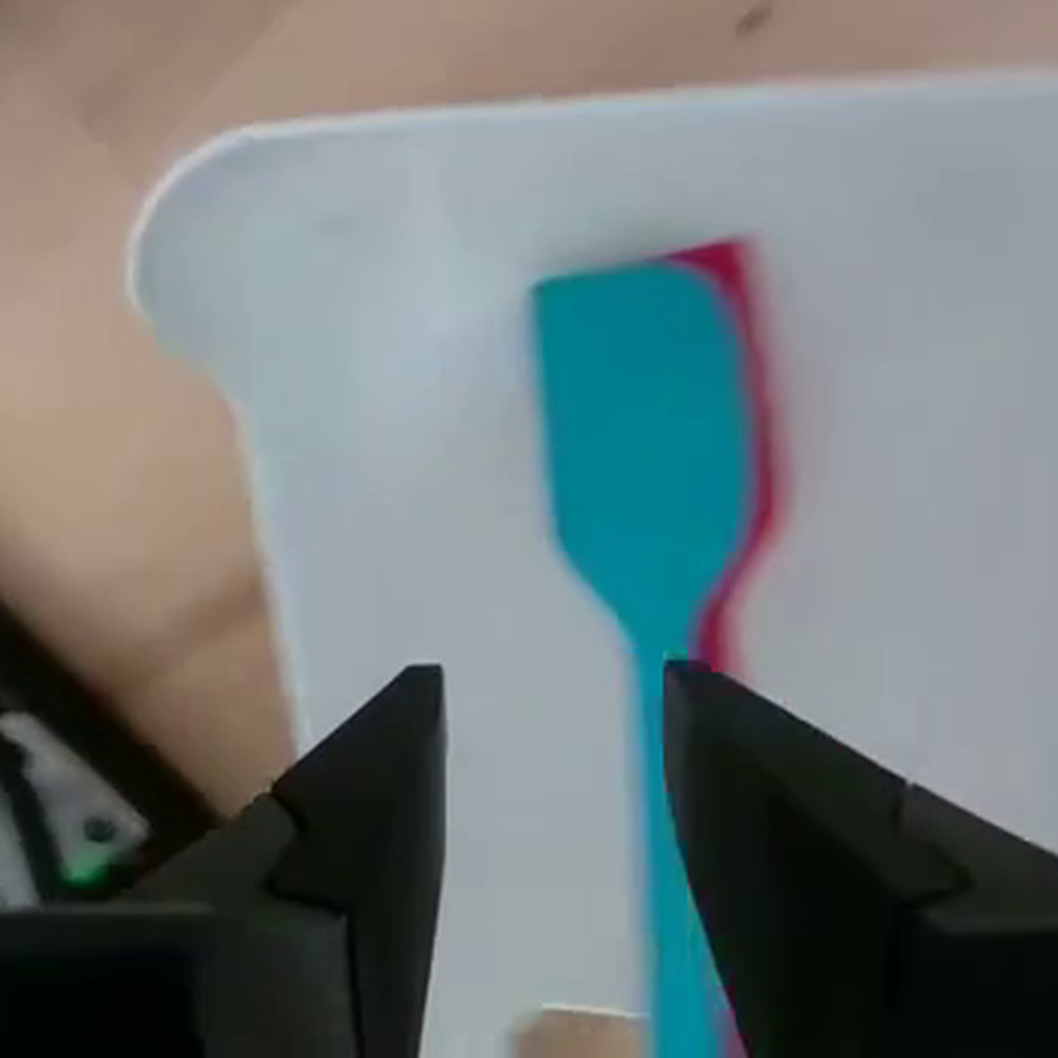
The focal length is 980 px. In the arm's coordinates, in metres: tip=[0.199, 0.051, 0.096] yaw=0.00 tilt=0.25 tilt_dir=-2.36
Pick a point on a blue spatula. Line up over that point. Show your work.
Blue spatula: at (652, 453)
Going straight down, the gripper lands at: (587, 415)
Error right in the picture ≈ 0.012 m
Error up in the picture ≈ -0.006 m
Picture right, in the arm's axes = (cos(yaw), sin(yaw)) = (cos(0.00), sin(0.00)) = (1.000, 0.000)
Picture up, in the arm's axes = (-sin(yaw), cos(yaw)) = (0.000, 1.000)
Move = error right · picture right + error up · picture up = 0.012 · (1.000, 0.000) + (-0.006) · (0.000, 1.000) = (0.012, -0.006) m
Goal = tip + move = (0.199, 0.051) + (0.012, -0.006) = (0.211, 0.045) m
Length of the move = √(0.012² + (-0.006)²) = 0.013 m
Lined up to begin with (within 0.02 m)? 0.013 < 0.02, so yes
